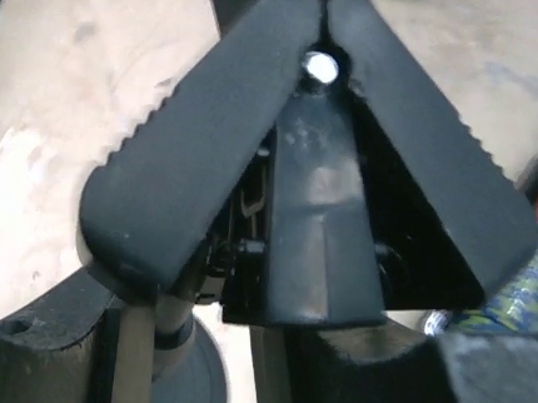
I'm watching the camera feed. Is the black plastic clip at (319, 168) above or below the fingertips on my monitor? above
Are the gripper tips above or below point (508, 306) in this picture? above
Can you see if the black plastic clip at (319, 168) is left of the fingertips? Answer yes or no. no
